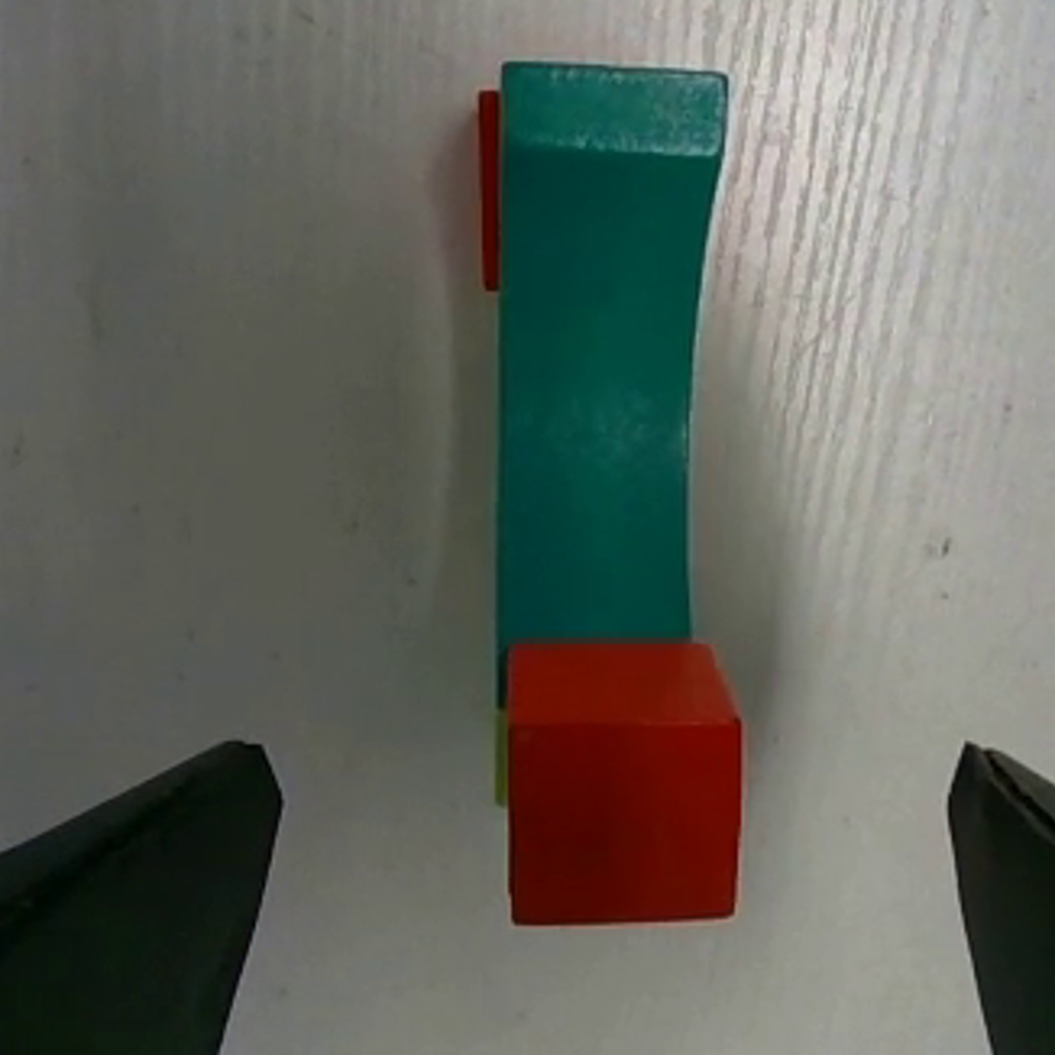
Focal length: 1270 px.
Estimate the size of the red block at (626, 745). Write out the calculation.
Actual size ≈ 3.2 cm
Edges: (626, 645), (626, 920)
Apparent size = 920 - 645 = 275 px
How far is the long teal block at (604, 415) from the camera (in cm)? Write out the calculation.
Actual size ≈ 6.5 cm
Edges: (597, 639), (616, 69)
Apparent size = √((616 - 597)² + (639 - 69)²) = 570 px
Distance = focal length · actual size / apparent size = 1270 · 6.5 / 570 = 14.5 cm
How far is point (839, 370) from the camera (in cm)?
19.6
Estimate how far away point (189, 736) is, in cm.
20.6
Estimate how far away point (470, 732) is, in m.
0.210
